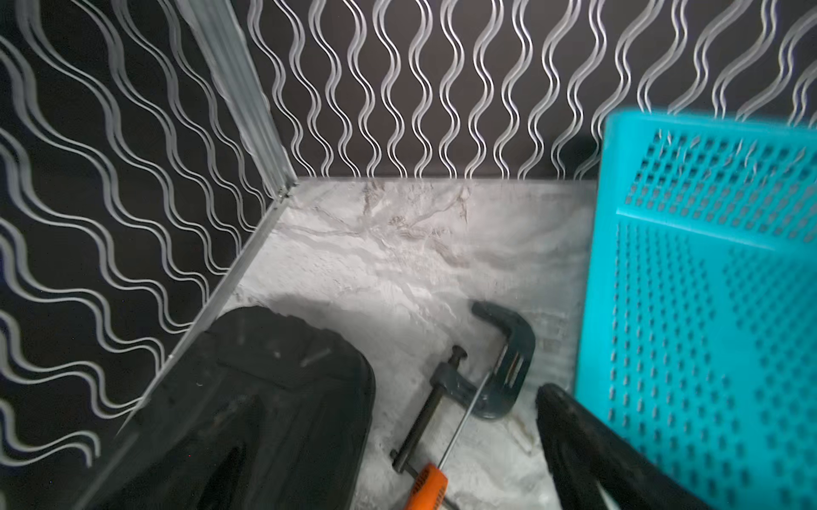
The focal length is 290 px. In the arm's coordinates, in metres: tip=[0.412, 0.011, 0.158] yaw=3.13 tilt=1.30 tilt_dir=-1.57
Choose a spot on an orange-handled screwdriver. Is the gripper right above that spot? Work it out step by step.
Orange-handled screwdriver: pixel (427, 485)
Spot straight below the gripper: (416, 482)
Gap right in the picture ≈ 0.006 m
Gap up in the picture ≈ -0.003 m
Picture right, in the arm's axes = (cos(yaw), sin(yaw)) = (cos(3.13), sin(3.13)) = (-1.000, 0.012)
Picture up, in the arm's axes = (-sin(yaw), cos(yaw)) = (-0.012, -1.000)
Move = gap right · picture right + gap up · picture up = 0.006 · (-1.000, 0.012) + (-0.003) · (-0.012, -1.000) = (-0.006, 0.003) m
Goal = tip + move = (0.412, 0.011) + (-0.006, 0.003) = (0.406, 0.014) m
Length of the move = √((-0.006)² + 0.003²) = 0.007 m
Lined up (within 0.02 m)? 0.007 < 0.02, so yes
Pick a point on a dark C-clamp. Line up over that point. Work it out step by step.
Dark C-clamp: pixel (500, 366)
Spot straight below the gripper: (416, 482)
Gap right in the picture ≈ 0.069 m
Gap up in the picture ≈ 0.069 m
Picture right, in the arm's axes = (cos(yaw), sin(yaw)) = (cos(3.13), sin(3.13)) = (-1.000, 0.012)
Picture up, in the arm's axes = (-sin(yaw), cos(yaw)) = (-0.012, -1.000)
Move = gap right · picture right + gap up · picture up = 0.069 · (-1.000, 0.012) + 0.069 · (-0.012, -1.000) = (-0.070, -0.068) m
Goal = tip + move = (0.412, 0.011) + (-0.070, -0.068) = (0.342, -0.057) m
Length of the move = √((-0.070)² + (-0.068)²) = 0.098 m
Lined up already (within 0.02 m)? 0.098 ≥ 0.02, so no
